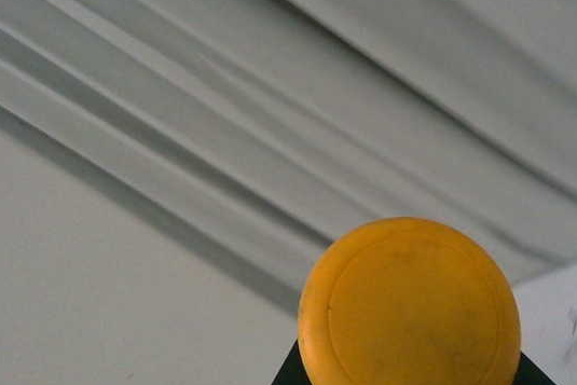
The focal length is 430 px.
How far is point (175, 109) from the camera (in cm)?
58.7
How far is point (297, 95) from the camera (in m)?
0.474
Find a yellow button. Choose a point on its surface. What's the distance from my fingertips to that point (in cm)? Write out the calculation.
Where the fingertips would meet: at (375, 309), depth ≈ 10.0 cm
Yellow button: at (409, 327), depth ≈ 6.7 cm
Forward = object depth − fingertip depth = 6.7 − 10.0 = -3.3 cm
Right of the fingertips ≈ 0.3 cm
Down from the fingertips ≈ -0.5 cm
Straight-line distance = √(forward² + right² + down²) = √((-3.3)² + 0.3² + (-0.5)²) = 3.4 cm
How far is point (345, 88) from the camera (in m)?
0.444
